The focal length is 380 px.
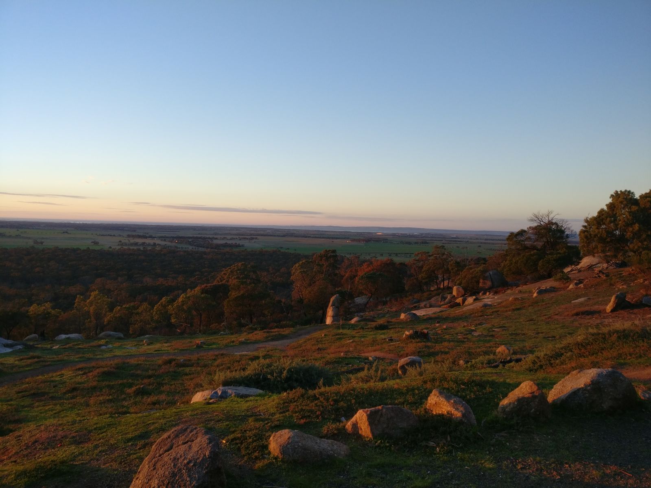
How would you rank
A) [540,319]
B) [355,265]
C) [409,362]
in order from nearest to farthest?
[409,362]
[540,319]
[355,265]

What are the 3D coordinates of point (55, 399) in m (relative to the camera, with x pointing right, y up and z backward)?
(-8.94, -5.15, -12.71)

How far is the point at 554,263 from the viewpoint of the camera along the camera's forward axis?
4022cm

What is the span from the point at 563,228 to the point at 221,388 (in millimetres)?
45924

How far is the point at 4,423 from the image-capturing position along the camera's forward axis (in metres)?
9.61

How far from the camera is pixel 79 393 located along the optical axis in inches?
528

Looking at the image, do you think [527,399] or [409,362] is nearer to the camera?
[527,399]

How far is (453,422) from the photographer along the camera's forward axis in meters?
6.45

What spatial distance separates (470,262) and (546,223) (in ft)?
53.0

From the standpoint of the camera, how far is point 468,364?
12992 mm

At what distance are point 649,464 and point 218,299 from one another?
4138 cm

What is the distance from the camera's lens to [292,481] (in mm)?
5273

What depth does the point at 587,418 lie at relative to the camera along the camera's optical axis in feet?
21.7

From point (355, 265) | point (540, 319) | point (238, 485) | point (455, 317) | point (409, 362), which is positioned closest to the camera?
point (238, 485)

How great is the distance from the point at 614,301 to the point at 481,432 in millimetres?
19994

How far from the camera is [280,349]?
2286cm

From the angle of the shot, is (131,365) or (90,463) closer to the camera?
(90,463)

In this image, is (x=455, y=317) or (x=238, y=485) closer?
(x=238, y=485)

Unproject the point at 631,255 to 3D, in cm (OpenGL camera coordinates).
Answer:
(2237, -85, -2808)

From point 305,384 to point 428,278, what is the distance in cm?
4471

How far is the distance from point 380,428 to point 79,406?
9.92 metres

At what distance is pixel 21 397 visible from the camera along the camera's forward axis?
12.9 metres

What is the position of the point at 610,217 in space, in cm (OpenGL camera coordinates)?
(2446, 229, -3303)
